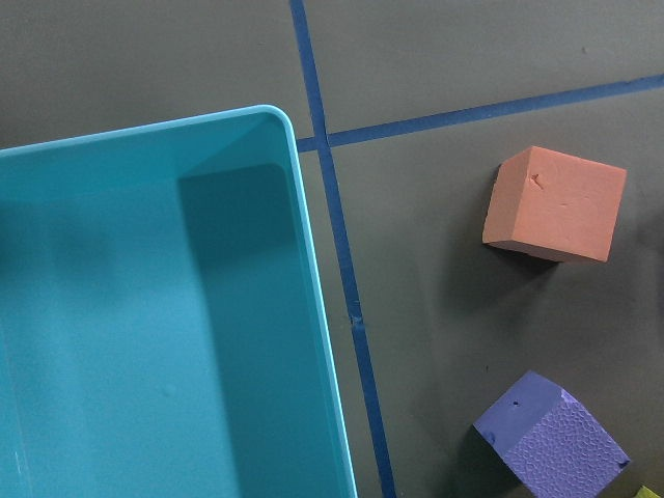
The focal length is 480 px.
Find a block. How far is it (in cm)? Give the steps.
Location: (554, 204)
Edges: (493, 191), (615, 220)
Size in the image = √((615 − 493)² + (220 − 191)²) = 125 px
Real size ≈ 8.1 cm
Distance from the camera = focal length × real size ÷ size in the image = 480 × 8.1 ÷ 125 = 31.1 cm
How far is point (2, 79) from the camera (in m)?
0.351
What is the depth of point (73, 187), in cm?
32.8
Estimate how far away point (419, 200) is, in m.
0.361
